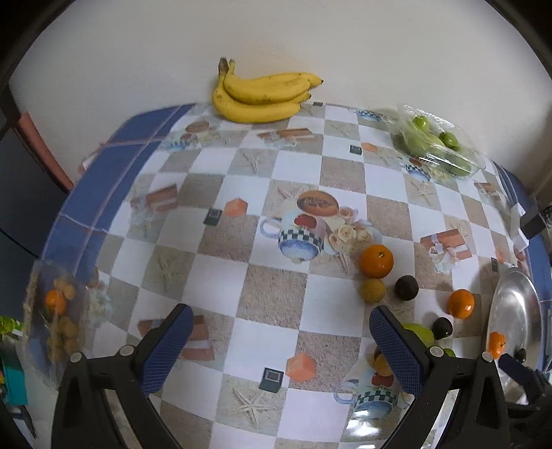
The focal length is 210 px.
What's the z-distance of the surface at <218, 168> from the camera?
0.298 m
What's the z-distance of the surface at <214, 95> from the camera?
0.321 m
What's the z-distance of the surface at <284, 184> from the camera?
0.278 m
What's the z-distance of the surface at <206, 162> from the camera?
0.305 m
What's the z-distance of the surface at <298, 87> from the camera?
0.308 m
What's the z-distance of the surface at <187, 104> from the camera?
0.417 m
